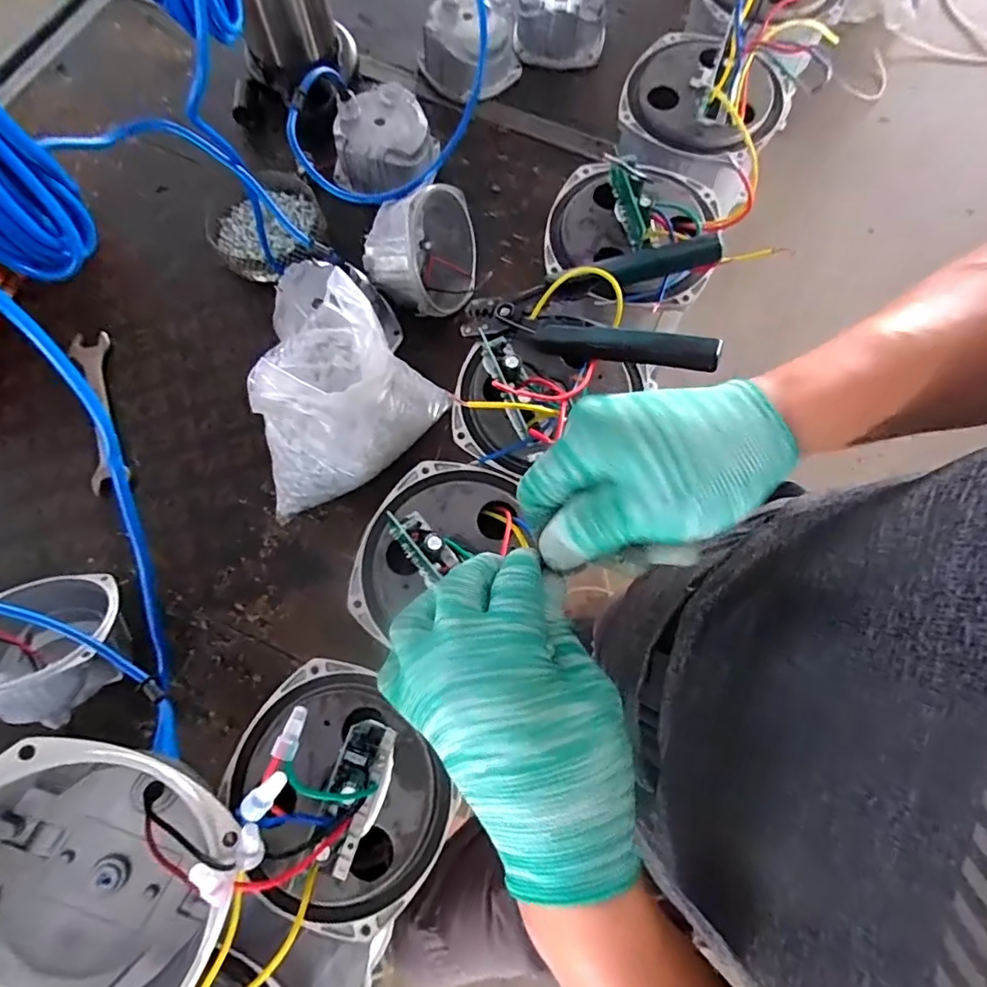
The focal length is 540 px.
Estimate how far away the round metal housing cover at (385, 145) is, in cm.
70.3
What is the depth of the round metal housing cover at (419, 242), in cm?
62.4
